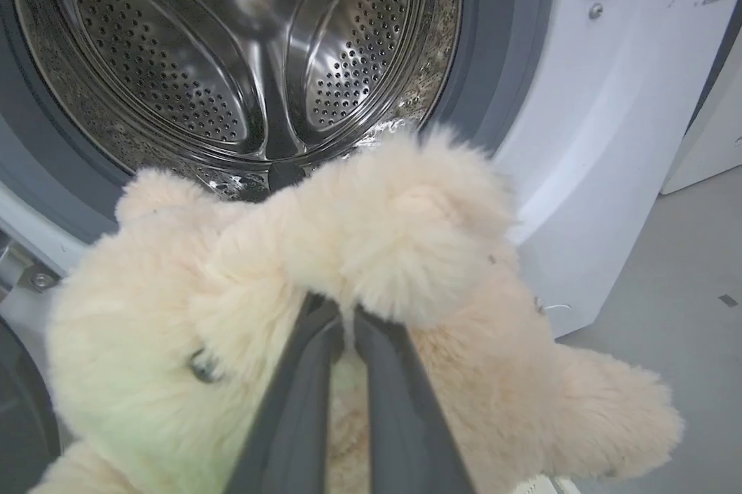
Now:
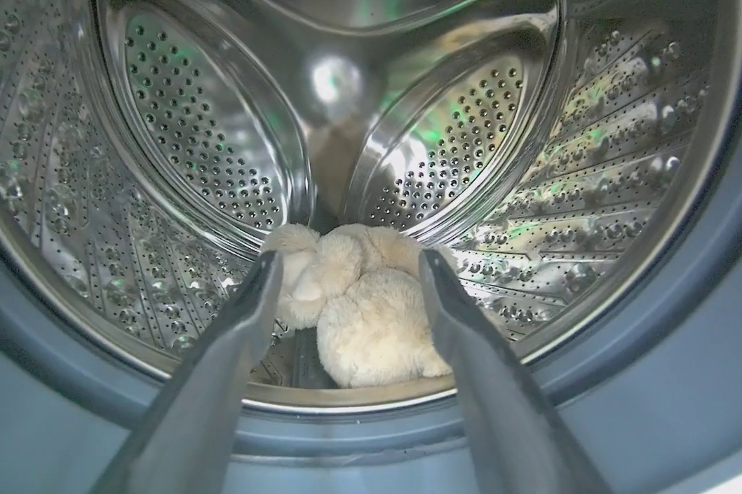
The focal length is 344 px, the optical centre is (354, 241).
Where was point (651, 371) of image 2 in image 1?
[447, 112]
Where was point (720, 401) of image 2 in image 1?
[471, 107]
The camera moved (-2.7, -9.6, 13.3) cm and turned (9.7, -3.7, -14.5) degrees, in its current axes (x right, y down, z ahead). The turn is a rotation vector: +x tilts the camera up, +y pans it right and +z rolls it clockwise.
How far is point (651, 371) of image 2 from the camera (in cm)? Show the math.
In image 1: (447, 112)
Lens distortion: too large to triangulate
Depth ≈ 15.7 cm
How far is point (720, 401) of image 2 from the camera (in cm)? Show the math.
In image 1: (471, 107)
Lens distortion: too large to triangulate
Depth ≈ 13.1 cm
